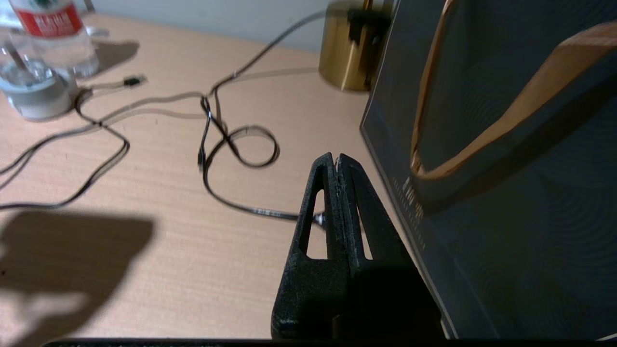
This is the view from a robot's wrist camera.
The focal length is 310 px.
**What is the distance between the camera and the point at 530,74? Measure in cm. Digits only.**
17.6

**What's the distance between the point at 598,71 and the point at 143,100? Measure in cm. Digits only.**
45.8

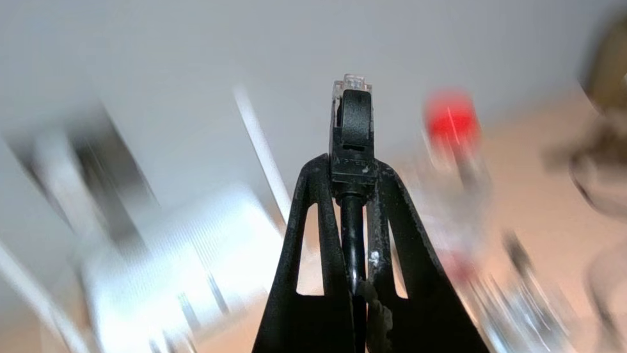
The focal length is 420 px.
**What is the distance between the camera and the point at 412,74? Measure in cm. Digits only.**
47.2

**What's the distance between the point at 412,74 and the point at 459,178? Measure in cm. Digits only.**
21.5

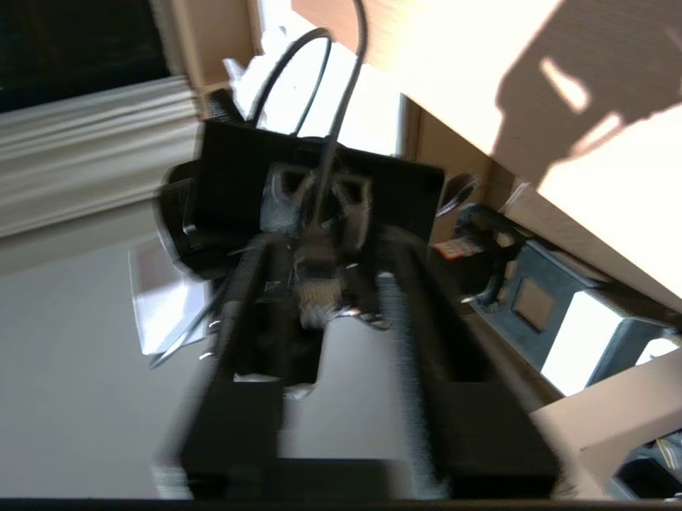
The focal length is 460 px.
**What is the distance between the camera and the point at 558,77? Measure in cm. Digits only.**
42.8

**What's the distance between the point at 599,37 and the point at 558,77? Measure in cm. Digits only.**
4.8

